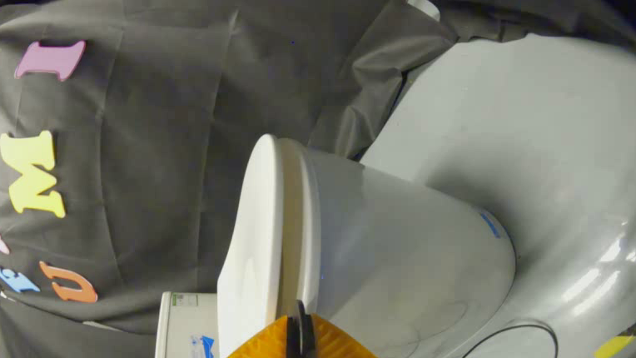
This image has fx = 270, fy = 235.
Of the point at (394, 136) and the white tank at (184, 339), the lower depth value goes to the white tank at (184, 339).
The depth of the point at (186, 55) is 68 cm.
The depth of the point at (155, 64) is 65 cm.
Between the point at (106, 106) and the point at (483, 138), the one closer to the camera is the point at (483, 138).
